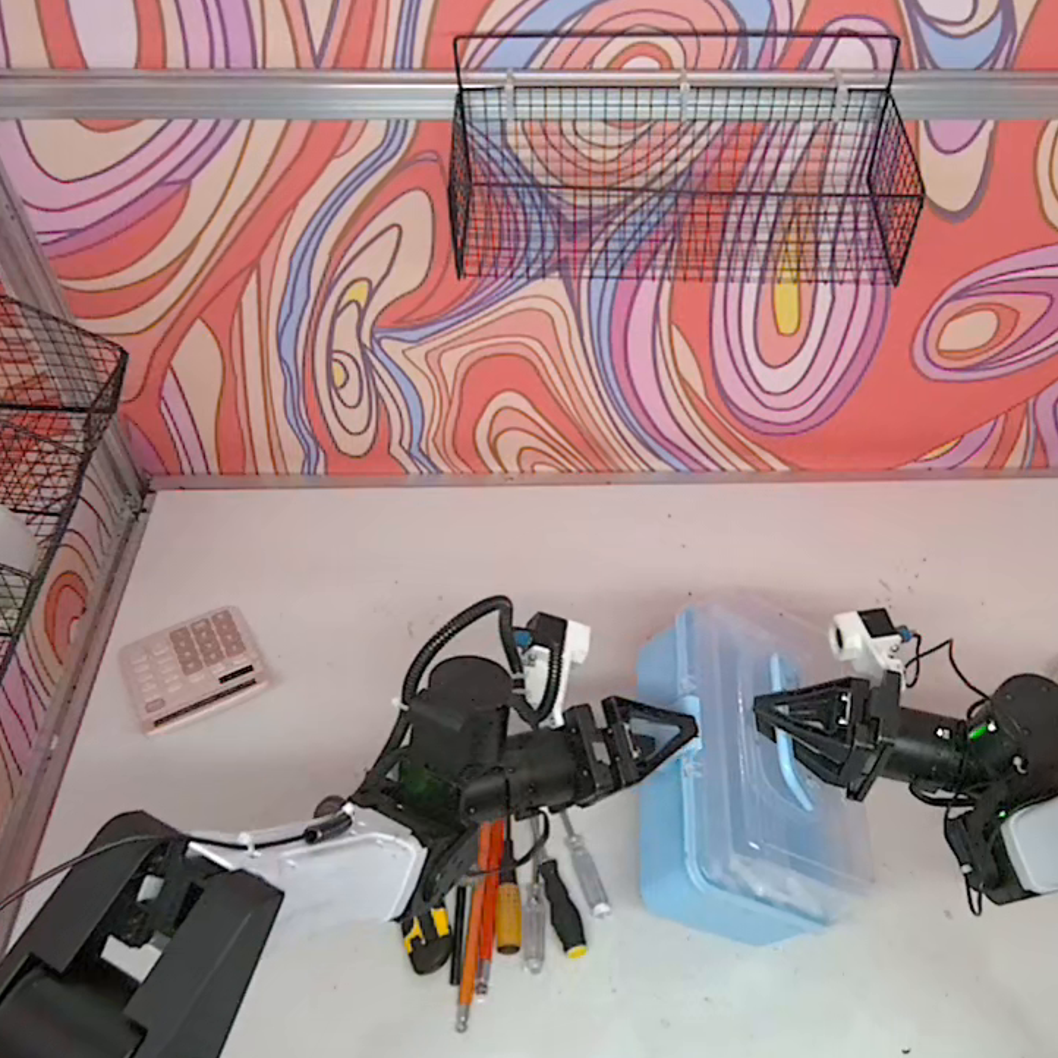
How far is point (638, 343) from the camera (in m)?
1.150
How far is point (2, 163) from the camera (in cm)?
97.2
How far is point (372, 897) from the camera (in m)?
0.637
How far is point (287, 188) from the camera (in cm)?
101.2
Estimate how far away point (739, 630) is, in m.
0.937
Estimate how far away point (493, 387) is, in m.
1.187
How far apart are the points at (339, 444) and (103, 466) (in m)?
0.263
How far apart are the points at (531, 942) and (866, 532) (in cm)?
59.1
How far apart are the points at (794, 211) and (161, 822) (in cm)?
81.9
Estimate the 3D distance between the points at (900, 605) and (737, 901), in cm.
44.6
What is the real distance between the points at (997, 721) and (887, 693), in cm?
8.6
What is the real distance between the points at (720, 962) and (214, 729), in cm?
50.1
